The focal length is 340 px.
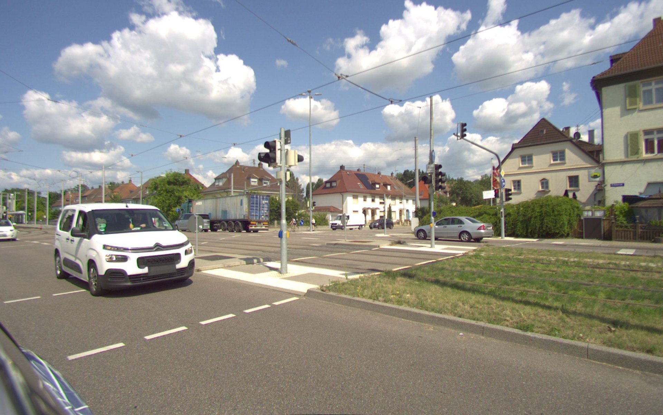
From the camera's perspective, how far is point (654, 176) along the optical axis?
21058 millimetres

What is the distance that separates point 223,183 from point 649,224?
178ft

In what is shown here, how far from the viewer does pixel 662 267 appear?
29.1 ft

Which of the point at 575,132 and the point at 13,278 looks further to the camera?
the point at 575,132

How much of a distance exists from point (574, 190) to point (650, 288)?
3923 centimetres

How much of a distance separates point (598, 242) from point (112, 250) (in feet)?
72.2

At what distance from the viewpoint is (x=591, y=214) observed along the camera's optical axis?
66.8 feet

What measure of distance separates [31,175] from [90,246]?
3640 cm

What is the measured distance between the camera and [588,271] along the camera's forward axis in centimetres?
858

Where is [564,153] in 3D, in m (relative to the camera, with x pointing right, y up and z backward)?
(27.25, 5.89, -39.48)

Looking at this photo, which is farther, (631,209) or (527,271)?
(631,209)

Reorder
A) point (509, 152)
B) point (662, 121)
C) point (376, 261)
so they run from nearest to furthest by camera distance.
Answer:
point (376, 261), point (662, 121), point (509, 152)

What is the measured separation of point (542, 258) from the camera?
10663mm

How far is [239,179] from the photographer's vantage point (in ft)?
198

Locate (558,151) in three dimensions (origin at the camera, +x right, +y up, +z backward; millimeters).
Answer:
(26909, 6182, -39947)

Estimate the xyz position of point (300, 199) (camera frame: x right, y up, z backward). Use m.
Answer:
(-4.41, 1.23, -59.87)

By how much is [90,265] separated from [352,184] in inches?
2425

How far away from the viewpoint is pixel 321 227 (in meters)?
55.9

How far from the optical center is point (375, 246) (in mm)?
14871

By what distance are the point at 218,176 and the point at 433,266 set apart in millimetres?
56737

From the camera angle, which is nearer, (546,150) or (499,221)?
(499,221)

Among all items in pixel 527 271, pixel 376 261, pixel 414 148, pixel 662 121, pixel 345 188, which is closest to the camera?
pixel 527 271

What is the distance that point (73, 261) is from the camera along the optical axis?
7.33 meters
